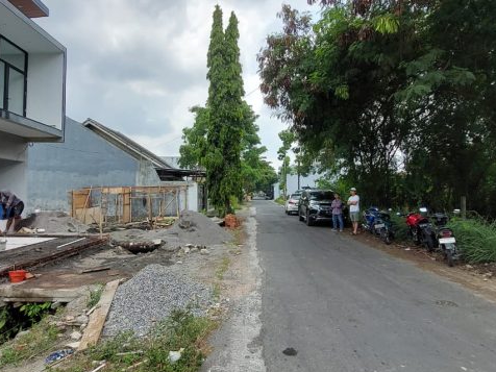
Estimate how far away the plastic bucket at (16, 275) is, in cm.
727.7
